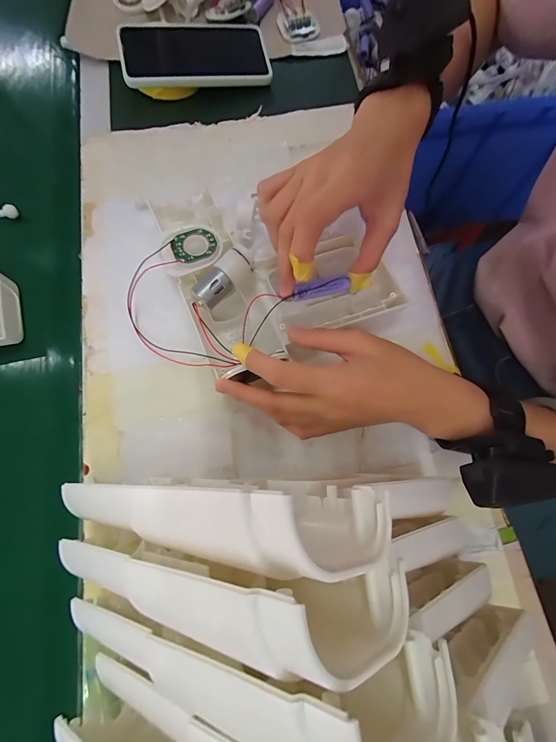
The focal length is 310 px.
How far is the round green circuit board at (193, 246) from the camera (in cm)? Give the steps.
Edge pixels: (169, 244), (218, 244)
Real size ≈ 4.3 cm
Size in pixels = 218 − 169 = 49 px
Depth = focal length × real size ÷ size in pixels = 310 × 4.3 ÷ 49 = 27.2 cm
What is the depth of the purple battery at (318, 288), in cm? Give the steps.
Edge pixels: (293, 292), (351, 283)
Real size ≈ 4.6 cm
Size in pixels = √((351 − 293)² + (292 − 283)²) = 59 px
Depth = focal length × real size ÷ size in pixels = 310 × 4.6 ÷ 59 = 24.2 cm
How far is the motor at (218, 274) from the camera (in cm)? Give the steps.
Edge pixels: (198, 303), (246, 257)
Real size ≈ 5.5 cm
Size in pixels = √((246 − 198)² + (303 − 257)²) = 66 px
Depth = focal length × real size ÷ size in pixels = 310 × 5.5 ÷ 66 = 25.8 cm
